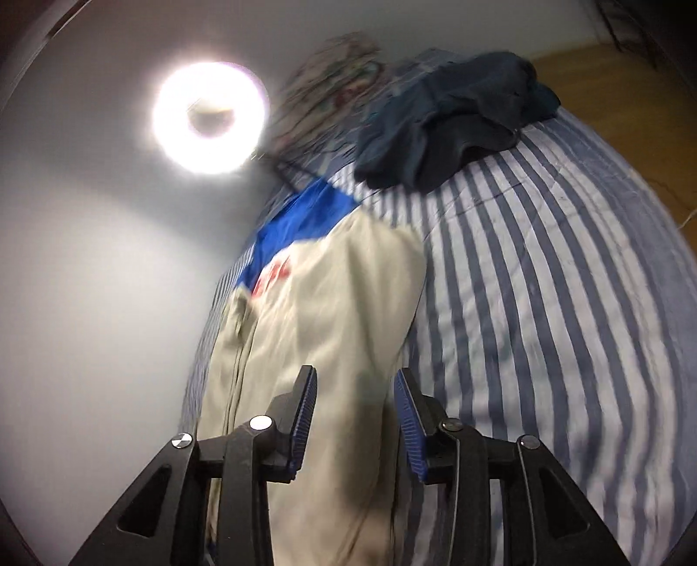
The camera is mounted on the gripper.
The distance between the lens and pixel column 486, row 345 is 154mm.
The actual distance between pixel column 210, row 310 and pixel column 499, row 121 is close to 896mm.
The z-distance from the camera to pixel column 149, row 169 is 716mm.
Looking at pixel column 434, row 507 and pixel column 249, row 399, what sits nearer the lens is pixel column 434, row 507.
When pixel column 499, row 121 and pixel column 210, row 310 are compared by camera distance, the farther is pixel column 210, row 310.
